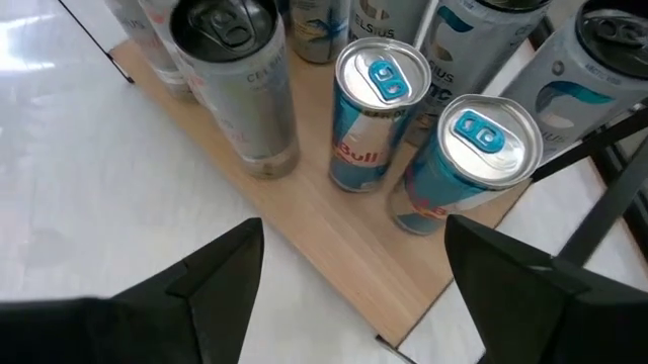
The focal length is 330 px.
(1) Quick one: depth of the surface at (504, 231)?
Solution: Looks like 32.6 centimetres.
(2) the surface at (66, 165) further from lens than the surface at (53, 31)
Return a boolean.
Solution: False
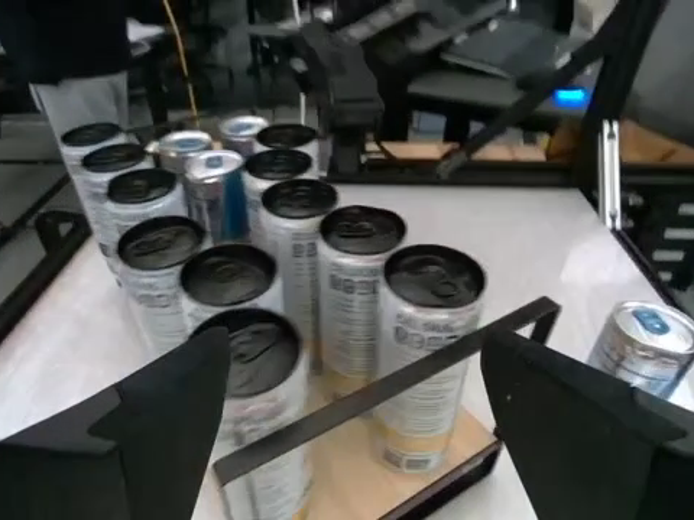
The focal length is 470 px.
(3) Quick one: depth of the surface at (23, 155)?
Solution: Looks like 262.7 centimetres.
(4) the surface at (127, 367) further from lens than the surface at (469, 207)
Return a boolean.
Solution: False
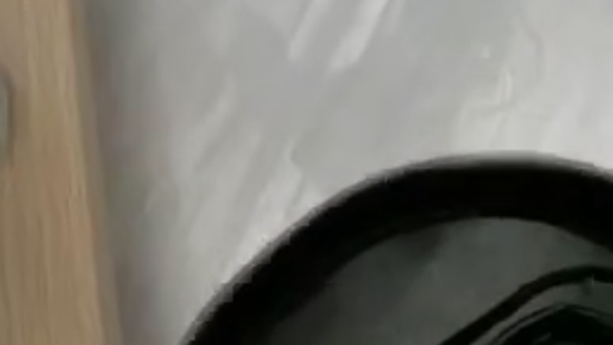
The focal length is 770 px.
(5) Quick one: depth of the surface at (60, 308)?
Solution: Looks like 19.2 centimetres.
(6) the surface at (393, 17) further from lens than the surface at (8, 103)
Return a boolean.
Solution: True
